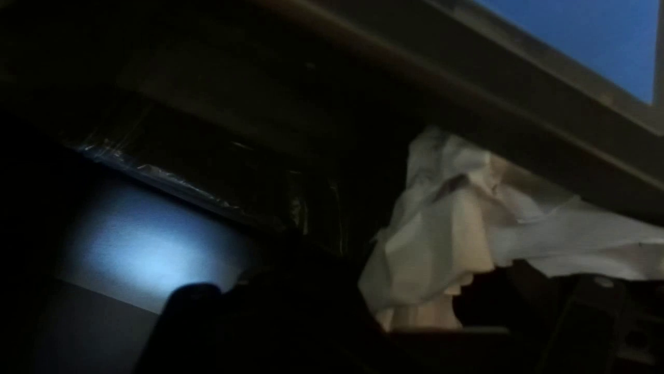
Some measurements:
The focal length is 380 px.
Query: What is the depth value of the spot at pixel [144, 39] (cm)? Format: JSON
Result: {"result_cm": 40.7}
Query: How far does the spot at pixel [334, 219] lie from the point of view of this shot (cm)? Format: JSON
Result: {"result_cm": 47.6}
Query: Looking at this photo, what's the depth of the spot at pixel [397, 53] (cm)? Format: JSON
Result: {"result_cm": 8.5}
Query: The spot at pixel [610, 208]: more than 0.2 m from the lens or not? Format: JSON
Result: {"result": false}
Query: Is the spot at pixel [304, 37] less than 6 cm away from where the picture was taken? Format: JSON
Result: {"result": false}
